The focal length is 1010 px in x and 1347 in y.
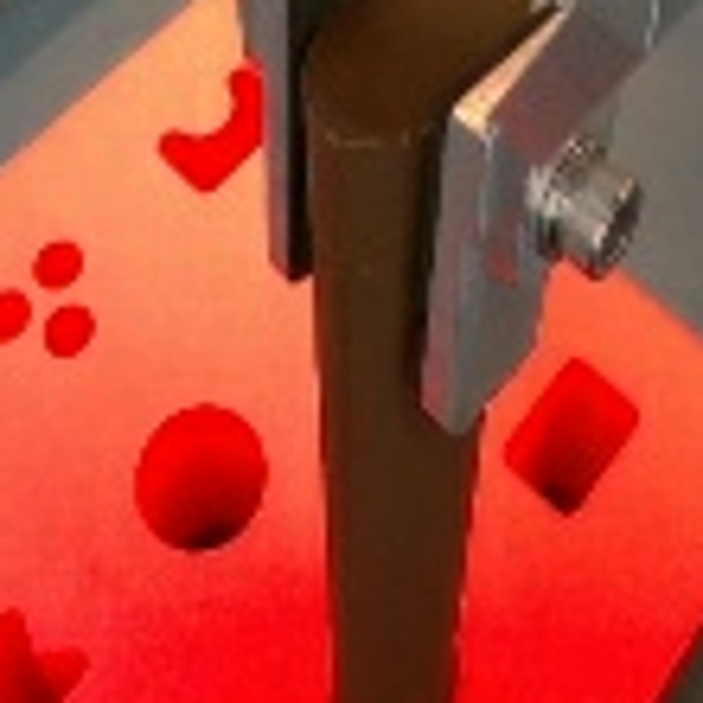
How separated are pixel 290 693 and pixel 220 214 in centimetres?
12.3

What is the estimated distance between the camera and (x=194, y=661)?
0.245m

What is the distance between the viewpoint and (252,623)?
0.250 metres

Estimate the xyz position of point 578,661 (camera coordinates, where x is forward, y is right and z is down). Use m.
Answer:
(0.245, 0.056, 0.058)

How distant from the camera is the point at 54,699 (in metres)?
0.272

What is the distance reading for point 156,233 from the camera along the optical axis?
31.1 centimetres

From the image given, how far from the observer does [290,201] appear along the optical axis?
5.58 inches

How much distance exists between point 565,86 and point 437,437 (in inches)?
2.18

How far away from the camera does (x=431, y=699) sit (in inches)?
8.56

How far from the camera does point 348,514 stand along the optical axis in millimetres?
168

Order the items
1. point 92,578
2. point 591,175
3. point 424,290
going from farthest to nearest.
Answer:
point 92,578 > point 424,290 > point 591,175

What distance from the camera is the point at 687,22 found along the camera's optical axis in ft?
1.416

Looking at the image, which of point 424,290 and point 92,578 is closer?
point 424,290

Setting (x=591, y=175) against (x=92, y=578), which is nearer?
(x=591, y=175)

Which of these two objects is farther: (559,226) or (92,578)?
(92,578)

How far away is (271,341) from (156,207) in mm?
55

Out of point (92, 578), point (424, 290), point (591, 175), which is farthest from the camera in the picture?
point (92, 578)

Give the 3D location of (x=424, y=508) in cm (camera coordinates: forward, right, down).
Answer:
(16.6, 1.2, 2.0)

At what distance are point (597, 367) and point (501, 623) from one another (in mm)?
69

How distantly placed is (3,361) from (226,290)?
66 mm

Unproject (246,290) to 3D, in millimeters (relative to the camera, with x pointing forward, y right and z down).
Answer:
(301, -31, -13)

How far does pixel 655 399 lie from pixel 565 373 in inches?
1.00

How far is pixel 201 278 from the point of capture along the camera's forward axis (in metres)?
0.303
